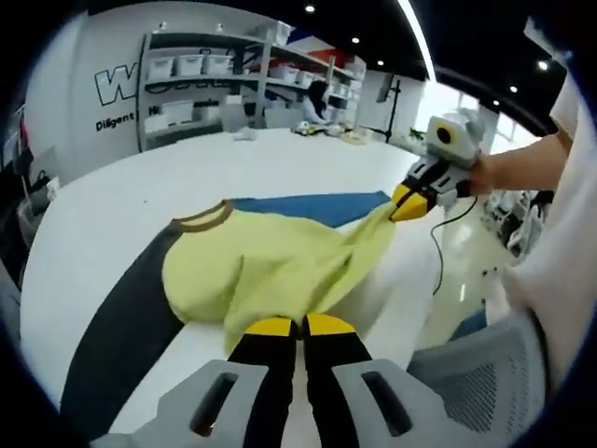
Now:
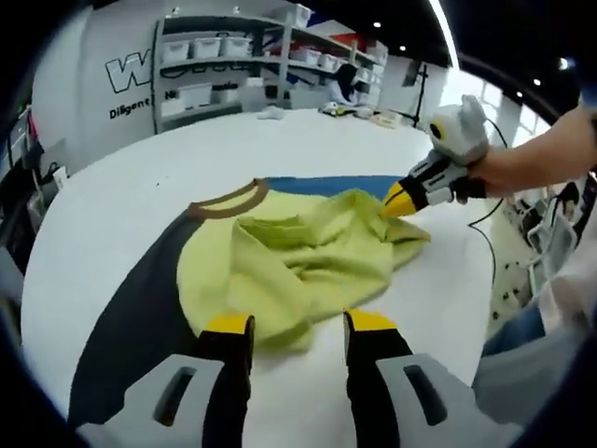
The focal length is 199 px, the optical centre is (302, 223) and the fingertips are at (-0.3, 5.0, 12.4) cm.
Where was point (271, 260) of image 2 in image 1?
[238, 270]
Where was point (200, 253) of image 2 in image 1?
[179, 262]
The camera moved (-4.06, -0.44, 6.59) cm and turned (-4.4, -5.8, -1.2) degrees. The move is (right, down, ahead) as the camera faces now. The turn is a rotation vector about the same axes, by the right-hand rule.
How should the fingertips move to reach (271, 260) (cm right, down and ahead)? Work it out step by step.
Match in image 1: (238, 270)
Lens distortion: too large to triangulate
Depth by eye ≈ 16.6 cm
Right of the camera = (x - centre x) * depth / focal length = (271 - 302) * 16.6 / 199 = -2.6 cm
Down from the camera = (y - centre y) * depth / focal length = (260 - 223) * 16.6 / 199 = 3.1 cm
From the fingertips = (right, down, depth) - fingertips = (-2.6, 3.1, 16.6) - (-0.3, 5.0, 12.4) = (-2.3, -1.9, 4.2) cm
If I closed now, would that point be between the fingertips? no
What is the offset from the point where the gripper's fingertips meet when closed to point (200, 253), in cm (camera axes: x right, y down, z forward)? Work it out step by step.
Match in image 1: (179, 262)
Lens distortion: too large to triangulate
Depth by eye ≈ 20.5 cm
Right of the camera ≈ -11.8 cm
Down from the camera ≈ 3.5 cm
From the fingertips = (right, down, depth) - fingertips = (-11.8, 3.5, 20.5) - (-0.3, 5.0, 12.4) = (-11.5, -1.5, 8.1) cm
If I closed now, would that point be between the fingertips? no
